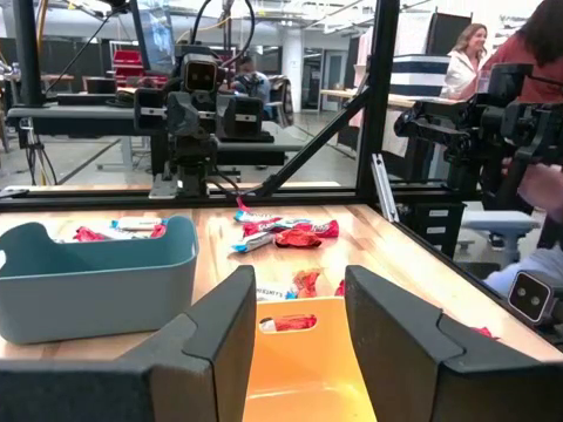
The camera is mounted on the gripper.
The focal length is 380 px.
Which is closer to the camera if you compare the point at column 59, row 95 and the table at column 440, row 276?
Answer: the table at column 440, row 276
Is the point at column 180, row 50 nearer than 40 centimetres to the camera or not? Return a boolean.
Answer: false
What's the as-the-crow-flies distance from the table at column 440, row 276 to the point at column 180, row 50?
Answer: 51.5 centimetres
